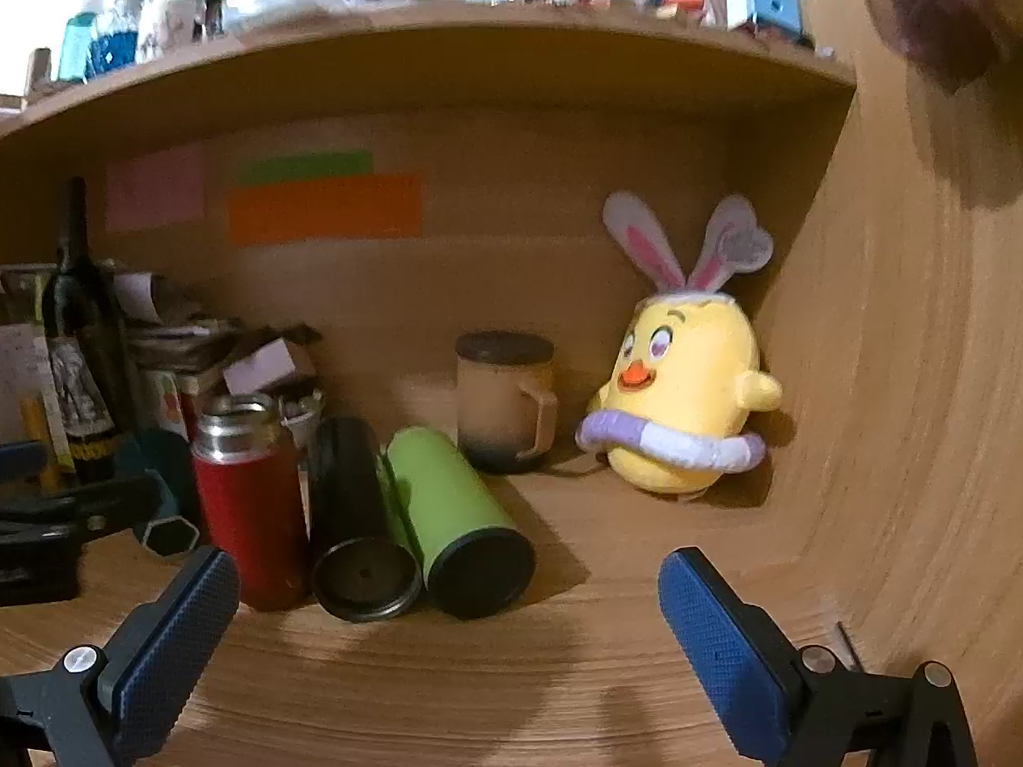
[request] If a horizontal line swept up the image from its bottom edge, which would it touch first, the yellow chick plush at (683,402) or the black cup at (360,524)? Format: JSON
[reply] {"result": "the black cup"}
[request] Between the yellow chick plush at (683,402) and the image centre, which has the smaller pixel x-coordinate, the object or the centre? Format: JSON
[reply] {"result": "the centre"}
[request] Hauling the yellow chick plush at (683,402) over to the beige lidded mug at (509,402), which side of the yellow chick plush at (683,402) is the trailing side, right or left? Format: JSON
[reply] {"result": "right"}
[request] If the gripper ignored the item closer to the image's bottom edge, which of the beige lidded mug at (509,402) or the green cup at (457,524) would it pick? Format: JSON
[reply] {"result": "the beige lidded mug"}
